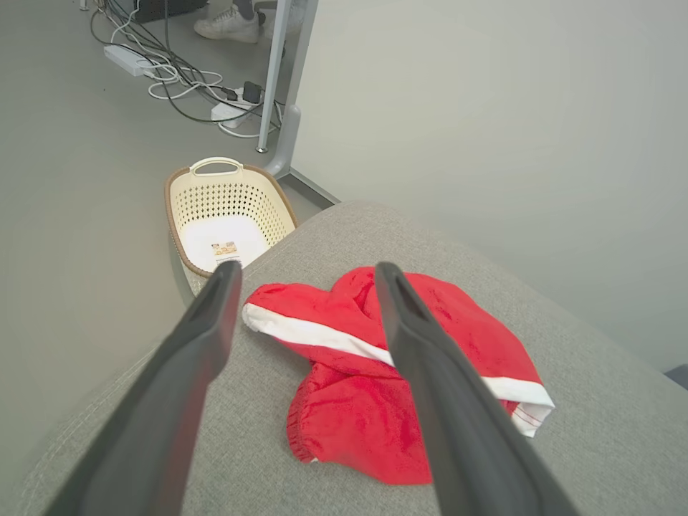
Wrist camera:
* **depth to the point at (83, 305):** 684 millimeters
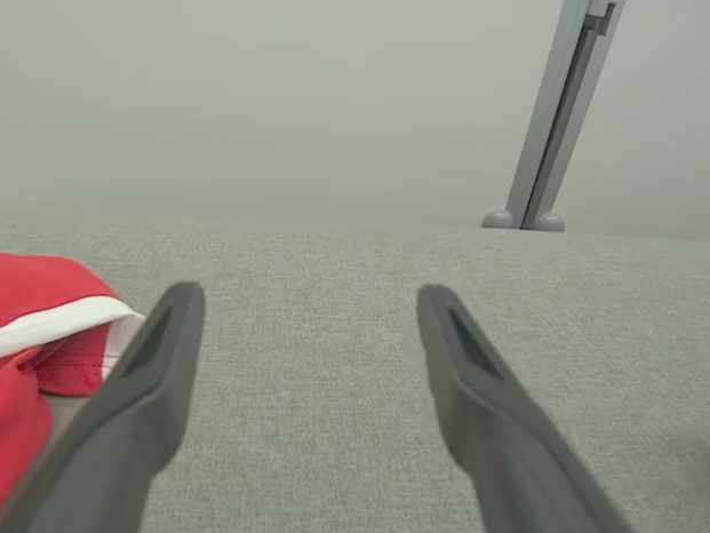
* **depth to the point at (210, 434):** 240 millimeters
